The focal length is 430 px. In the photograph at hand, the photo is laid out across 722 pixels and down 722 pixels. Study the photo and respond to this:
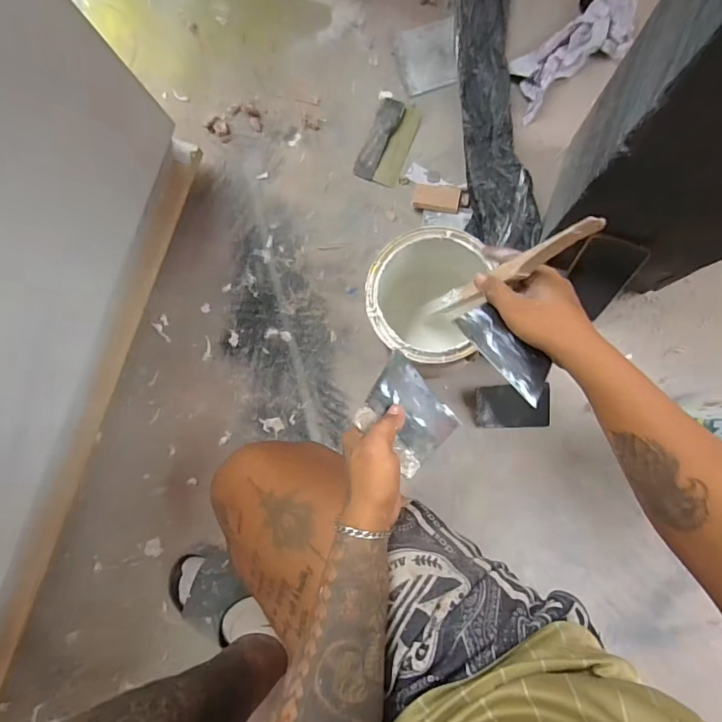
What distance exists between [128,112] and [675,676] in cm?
113.6

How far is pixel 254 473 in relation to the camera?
49.2cm

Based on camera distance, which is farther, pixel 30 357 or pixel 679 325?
pixel 679 325

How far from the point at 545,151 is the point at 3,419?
914 millimetres

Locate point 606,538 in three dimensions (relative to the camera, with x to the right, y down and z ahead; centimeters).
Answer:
(40.4, 29.2, 66.2)

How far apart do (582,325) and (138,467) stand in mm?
742

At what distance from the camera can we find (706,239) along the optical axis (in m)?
0.509

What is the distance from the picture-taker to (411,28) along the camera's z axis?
80.3 cm

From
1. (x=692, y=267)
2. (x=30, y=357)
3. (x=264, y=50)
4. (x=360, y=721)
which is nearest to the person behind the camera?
(x=360, y=721)

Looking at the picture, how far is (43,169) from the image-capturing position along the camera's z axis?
54.0 centimetres

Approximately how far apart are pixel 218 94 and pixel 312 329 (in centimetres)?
46.2

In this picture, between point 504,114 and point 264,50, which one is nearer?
point 504,114

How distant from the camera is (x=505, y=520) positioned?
694 millimetres

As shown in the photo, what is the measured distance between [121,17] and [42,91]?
1.651 feet

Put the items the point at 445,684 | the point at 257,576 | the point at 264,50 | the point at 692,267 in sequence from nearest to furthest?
the point at 445,684, the point at 257,576, the point at 692,267, the point at 264,50

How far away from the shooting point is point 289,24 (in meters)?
0.832

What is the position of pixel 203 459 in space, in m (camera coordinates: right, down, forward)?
(-0.269, 0.173, 0.766)

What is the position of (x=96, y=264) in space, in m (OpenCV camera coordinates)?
(-0.368, -0.133, 0.653)

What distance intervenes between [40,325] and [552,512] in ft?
2.605

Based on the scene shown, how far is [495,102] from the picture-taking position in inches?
28.69

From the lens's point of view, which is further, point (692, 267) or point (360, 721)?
point (692, 267)

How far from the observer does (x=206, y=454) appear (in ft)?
2.513

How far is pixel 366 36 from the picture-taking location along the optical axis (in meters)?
0.812
